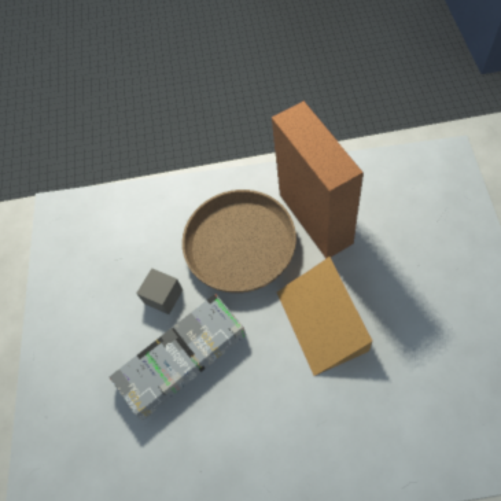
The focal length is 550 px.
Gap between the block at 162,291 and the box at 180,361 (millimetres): 27 mm
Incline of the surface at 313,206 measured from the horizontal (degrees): 90 deg
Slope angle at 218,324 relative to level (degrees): 0 deg
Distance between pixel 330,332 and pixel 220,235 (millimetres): 189 mm
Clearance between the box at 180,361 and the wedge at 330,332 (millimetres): 52 mm
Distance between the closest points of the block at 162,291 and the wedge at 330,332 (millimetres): 113 mm
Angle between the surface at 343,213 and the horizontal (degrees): 90 deg
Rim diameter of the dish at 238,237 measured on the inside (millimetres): 133 mm
